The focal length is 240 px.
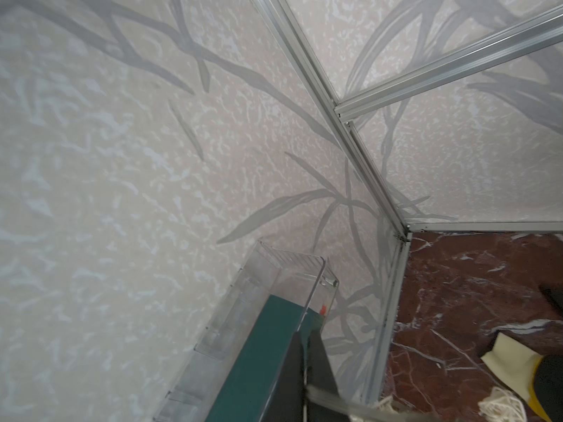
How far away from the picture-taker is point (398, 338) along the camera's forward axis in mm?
510

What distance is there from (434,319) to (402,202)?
0.907 ft

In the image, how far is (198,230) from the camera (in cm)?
31.7

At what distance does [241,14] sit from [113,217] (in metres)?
0.33

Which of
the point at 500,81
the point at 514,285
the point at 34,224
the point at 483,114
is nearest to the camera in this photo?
the point at 34,224

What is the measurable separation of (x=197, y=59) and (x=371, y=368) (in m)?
0.67

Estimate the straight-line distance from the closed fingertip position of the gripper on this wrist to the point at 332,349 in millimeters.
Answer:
461

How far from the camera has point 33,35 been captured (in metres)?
0.23

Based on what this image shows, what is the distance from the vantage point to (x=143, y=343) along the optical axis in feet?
0.90

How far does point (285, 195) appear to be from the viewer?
419 millimetres

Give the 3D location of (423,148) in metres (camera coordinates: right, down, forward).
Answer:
(0.298, -0.122, 0.474)

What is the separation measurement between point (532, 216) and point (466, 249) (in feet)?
0.48

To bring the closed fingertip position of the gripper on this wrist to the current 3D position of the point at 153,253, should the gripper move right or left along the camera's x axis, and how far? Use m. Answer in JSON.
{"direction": "left", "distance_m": 0.152}

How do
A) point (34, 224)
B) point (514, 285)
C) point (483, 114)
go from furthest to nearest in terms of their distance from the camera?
1. point (514, 285)
2. point (483, 114)
3. point (34, 224)

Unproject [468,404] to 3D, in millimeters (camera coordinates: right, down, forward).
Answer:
(322, 312, 382)

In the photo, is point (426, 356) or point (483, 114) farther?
point (426, 356)

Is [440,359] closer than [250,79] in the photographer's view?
No

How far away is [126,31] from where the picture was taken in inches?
10.76

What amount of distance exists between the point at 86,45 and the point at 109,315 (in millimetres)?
253

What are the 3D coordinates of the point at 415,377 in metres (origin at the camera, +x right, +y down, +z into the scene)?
(0.268, 0.312, 0.452)

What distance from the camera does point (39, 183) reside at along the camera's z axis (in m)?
0.23

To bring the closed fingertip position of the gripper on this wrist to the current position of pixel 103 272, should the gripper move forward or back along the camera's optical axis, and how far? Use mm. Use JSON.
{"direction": "forward", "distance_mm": 159}

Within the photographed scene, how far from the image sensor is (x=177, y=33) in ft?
1.01

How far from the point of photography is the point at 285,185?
1.377 feet

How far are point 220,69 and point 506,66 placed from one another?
412 mm

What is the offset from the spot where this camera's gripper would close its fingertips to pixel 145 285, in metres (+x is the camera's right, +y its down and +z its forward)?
(-0.158, 0.028, 0.182)
